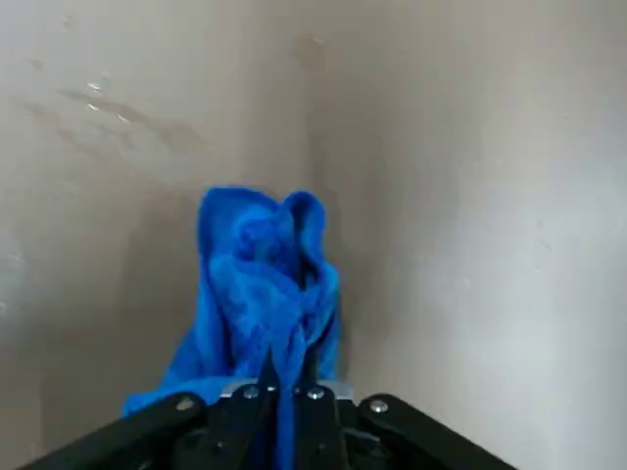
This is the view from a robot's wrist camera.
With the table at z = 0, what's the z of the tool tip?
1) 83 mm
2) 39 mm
2
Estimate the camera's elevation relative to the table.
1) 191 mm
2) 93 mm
1
